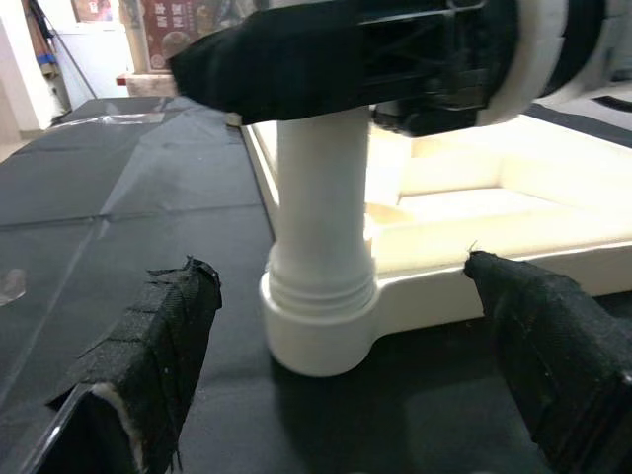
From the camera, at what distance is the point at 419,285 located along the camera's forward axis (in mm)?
183

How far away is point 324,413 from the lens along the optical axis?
0.17m

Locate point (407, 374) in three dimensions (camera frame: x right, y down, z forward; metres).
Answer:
(0.042, 0.063, 0.184)

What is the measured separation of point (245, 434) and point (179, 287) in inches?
4.05

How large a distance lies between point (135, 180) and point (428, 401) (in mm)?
353

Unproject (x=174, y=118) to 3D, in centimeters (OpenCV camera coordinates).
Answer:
(-22.9, -19.2, 63.7)

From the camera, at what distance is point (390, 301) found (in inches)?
7.27

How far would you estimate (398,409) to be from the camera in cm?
16.8

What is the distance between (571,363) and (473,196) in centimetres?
30.7

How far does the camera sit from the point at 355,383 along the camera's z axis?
7.09 inches

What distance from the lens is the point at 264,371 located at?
0.19 meters

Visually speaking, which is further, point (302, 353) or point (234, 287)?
point (234, 287)

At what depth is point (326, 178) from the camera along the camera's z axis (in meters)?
0.14

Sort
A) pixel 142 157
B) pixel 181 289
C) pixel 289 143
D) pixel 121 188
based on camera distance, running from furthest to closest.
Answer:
pixel 142 157 → pixel 121 188 → pixel 289 143 → pixel 181 289

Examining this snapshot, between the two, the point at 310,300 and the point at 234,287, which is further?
the point at 234,287

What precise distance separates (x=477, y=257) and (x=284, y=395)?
0.11 meters

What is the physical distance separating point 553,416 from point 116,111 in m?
0.76

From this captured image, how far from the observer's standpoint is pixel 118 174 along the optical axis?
0.42 m

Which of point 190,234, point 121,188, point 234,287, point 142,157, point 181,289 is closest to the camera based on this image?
point 181,289

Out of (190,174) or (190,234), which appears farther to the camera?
(190,174)

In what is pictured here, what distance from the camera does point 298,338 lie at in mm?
169

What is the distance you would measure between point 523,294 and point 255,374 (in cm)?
13.7

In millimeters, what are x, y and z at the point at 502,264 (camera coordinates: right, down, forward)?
(43, 6, 92)
